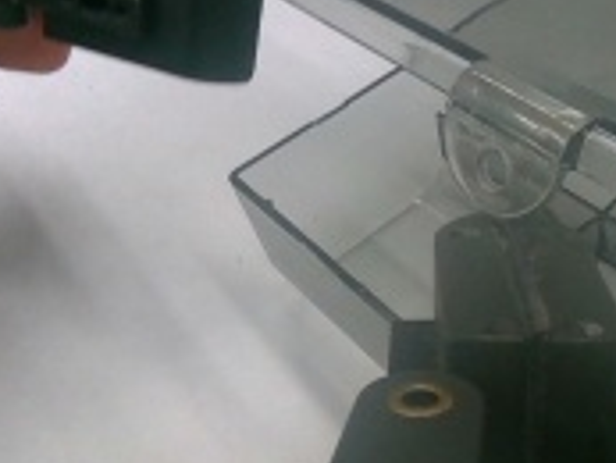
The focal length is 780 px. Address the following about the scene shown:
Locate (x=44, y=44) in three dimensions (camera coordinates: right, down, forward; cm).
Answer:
(-5.7, -4.1, 18.9)

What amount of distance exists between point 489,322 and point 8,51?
0.149 m

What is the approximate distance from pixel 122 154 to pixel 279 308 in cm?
10.0

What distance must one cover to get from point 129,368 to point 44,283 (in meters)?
0.050

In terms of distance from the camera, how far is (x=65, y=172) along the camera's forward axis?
288mm

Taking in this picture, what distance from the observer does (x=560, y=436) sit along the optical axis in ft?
0.245

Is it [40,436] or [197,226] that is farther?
[197,226]

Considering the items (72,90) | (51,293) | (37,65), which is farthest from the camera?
(72,90)

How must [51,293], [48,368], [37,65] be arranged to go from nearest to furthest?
[37,65] → [48,368] → [51,293]

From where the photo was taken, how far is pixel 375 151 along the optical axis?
8.34 inches

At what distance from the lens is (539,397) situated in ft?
0.245

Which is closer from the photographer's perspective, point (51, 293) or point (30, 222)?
point (51, 293)

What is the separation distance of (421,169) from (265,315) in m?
0.062

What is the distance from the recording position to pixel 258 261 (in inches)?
9.15

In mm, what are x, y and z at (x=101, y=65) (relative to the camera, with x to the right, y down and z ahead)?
(-79, -65, 331)

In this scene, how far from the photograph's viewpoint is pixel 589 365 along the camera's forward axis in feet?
0.239

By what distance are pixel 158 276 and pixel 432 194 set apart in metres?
0.085

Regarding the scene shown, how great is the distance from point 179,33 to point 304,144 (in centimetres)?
4.9

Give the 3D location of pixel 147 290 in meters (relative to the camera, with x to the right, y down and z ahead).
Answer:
(-0.045, 0.018, 0.236)

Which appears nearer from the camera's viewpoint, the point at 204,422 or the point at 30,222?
the point at 204,422

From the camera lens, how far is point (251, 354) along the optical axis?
20.9cm

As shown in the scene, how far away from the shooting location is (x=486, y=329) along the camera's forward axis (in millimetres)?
78

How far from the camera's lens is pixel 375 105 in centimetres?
20.0
